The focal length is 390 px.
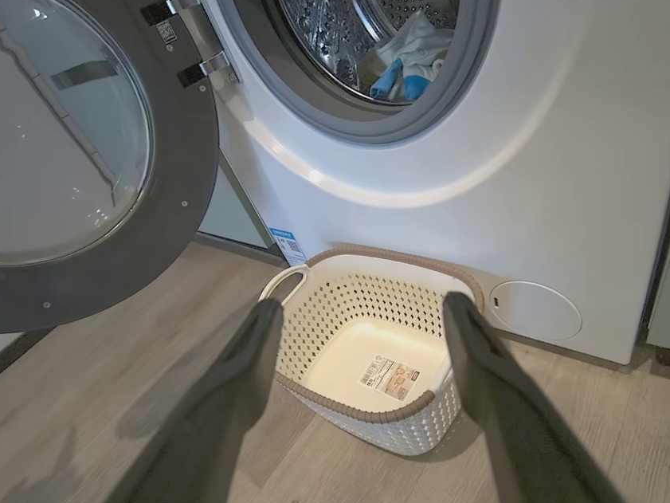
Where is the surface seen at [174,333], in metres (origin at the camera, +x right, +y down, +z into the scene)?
(-0.349, 0.180, 0.866)

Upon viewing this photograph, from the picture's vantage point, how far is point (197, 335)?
2.702ft

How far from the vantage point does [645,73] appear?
0.240 m

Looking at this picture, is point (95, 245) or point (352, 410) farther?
point (95, 245)

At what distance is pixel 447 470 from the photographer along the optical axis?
0.444 m

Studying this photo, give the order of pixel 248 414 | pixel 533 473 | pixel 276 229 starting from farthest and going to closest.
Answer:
pixel 276 229
pixel 248 414
pixel 533 473

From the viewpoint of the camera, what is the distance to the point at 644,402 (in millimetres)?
422

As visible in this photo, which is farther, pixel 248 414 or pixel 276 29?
pixel 276 29

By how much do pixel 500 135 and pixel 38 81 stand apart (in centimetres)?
46.8

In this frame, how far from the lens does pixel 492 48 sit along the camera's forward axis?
30.8 cm

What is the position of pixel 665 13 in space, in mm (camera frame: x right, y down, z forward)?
(200, -146, 214)

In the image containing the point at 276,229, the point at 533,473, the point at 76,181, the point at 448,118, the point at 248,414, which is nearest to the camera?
the point at 533,473

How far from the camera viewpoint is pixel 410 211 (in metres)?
0.480

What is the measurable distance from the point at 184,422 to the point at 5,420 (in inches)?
43.11

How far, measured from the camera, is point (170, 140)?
0.490 metres

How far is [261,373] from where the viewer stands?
0.082 metres

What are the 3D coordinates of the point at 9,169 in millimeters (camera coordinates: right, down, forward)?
(-340, -86, 417)

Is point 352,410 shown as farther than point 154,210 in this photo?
No

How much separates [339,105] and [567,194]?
0.957 ft

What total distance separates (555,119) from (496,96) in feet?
0.188

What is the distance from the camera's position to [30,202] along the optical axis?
0.436m

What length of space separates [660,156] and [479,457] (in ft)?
1.208

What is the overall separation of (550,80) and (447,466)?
422 mm
